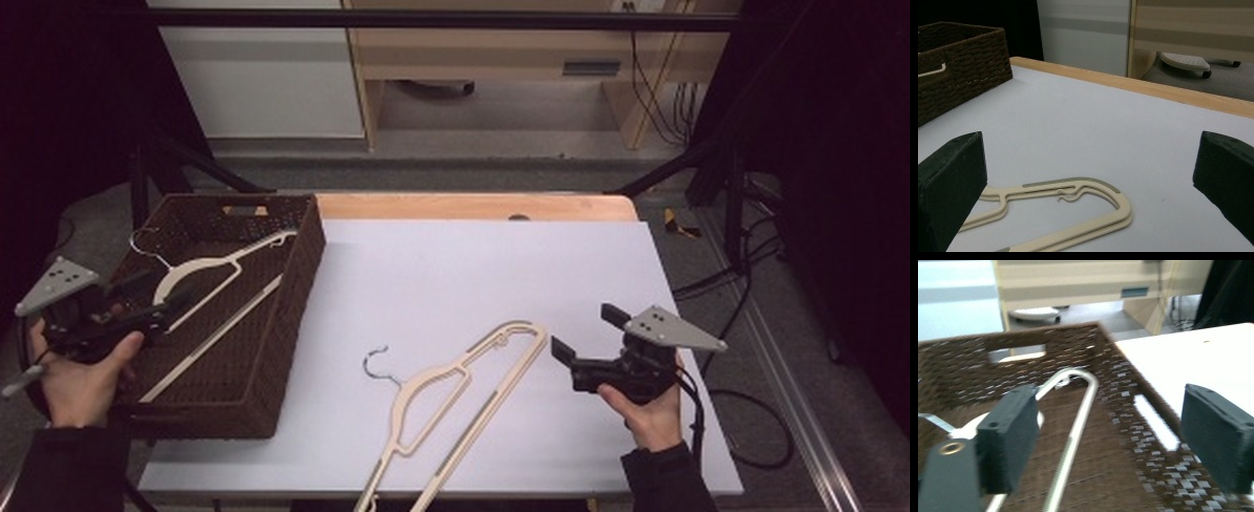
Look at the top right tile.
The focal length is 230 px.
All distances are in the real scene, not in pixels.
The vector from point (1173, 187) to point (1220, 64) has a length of 201.2 cm.
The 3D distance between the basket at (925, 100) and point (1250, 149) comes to 47.4 cm.
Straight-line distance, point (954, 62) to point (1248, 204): 48.3 cm.
